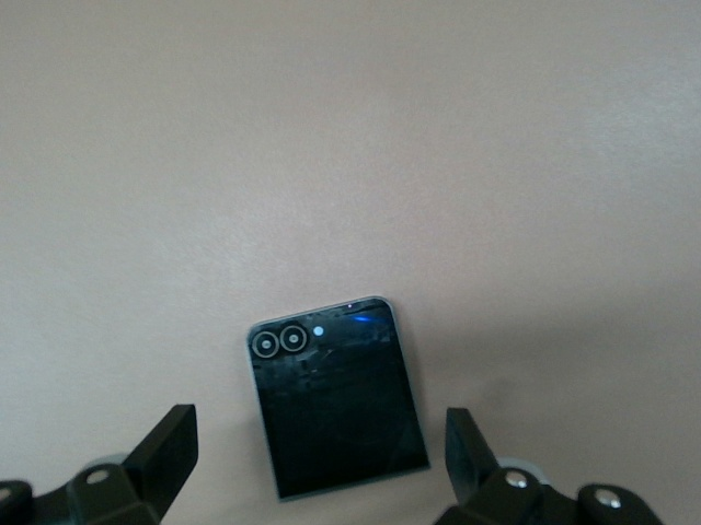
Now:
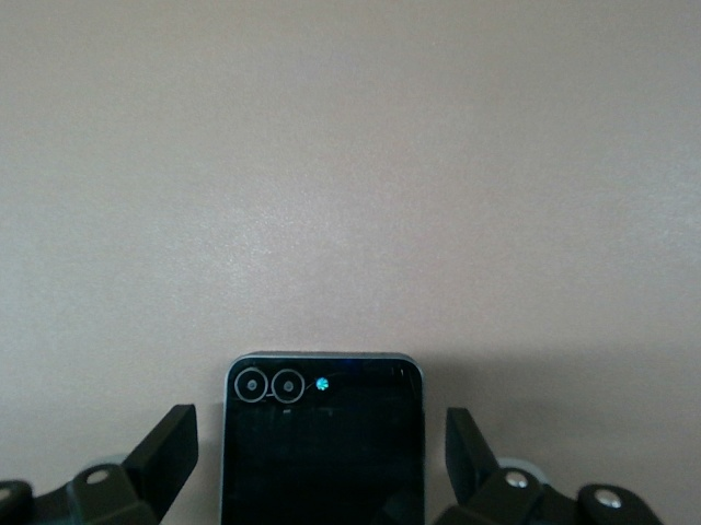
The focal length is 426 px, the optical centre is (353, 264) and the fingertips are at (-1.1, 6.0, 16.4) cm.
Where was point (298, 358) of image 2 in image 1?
[296, 316]
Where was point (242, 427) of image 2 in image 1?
[267, 376]
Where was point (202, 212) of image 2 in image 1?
[194, 225]
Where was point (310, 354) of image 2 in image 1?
[305, 312]
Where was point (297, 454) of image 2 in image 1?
[312, 389]
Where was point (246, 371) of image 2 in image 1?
[259, 335]
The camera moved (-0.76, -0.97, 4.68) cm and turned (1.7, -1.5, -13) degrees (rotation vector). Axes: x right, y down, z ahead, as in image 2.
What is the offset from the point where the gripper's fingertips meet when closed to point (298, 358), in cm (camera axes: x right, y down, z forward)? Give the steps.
Match in image 1: (296, 316)
Lens distortion: small
With the camera's turn undone = (296, 316) rotated by (-1.7, 1.5, 13) degrees = (295, 316)
Disparity in y = 316 - 358 = -42 px
Pixels from centre = 316 - 264 = 52 px
Depth = (focal length * move down - pixels from centre * move ahead) / disparity = (426 * (-0.97) - 52 * 4.68) / (-42) = (-413.22 - 243.36) / (-42) = -656.58 / (-42) = 15.6 cm
Right of the camera = (x - centre x) * depth / focal length = (298 - 353) * 15.6 / 426 = -2.0 cm
Down from the camera = (y - centre y) * depth / focal length = (358 - 264) * 15.6 / 426 = 3.4 cm
Offset = (right, down, depth) - fingertips = (-2.0, 3.4, 15.6) - (-1.1, 6.0, 16.4) = (-0.9, -2.6, -0.8) cm
If I closed now, would that point be between the fingertips? no
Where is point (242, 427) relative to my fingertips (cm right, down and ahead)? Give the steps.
Match in image 1: (267, 376)
Lens distortion: small
With the camera's turn undone = (267, 376) rotated by (-1.7, 1.5, 13) degrees = (253, 368)
Disparity in y = 368 - 427 = -59 px
Pixels from centre = 368 - 264 = 104 px
Depth = (focal length * move down - pixels from centre * move ahead) / disparity = (426 * (-0.97) - 104 * 4.68) / (-59) = (-413.22 - 486.72) / (-59) = -899.94 / (-59) = 15.3 cm
Right of the camera = (x - centre x) * depth / focal length = (242 - 353) * 15.3 / 426 = -4.0 cm
Down from the camera = (y - centre y) * depth / focal length = (427 - 264) * 15.3 / 426 = 5.9 cm
Offset = (right, down, depth) - fingertips = (-4.0, 5.9, 15.3) - (-1.1, 6.0, 16.4) = (-2.9, -0.1, -1.1) cm
If I closed now, would that point be between the fingertips? maybe
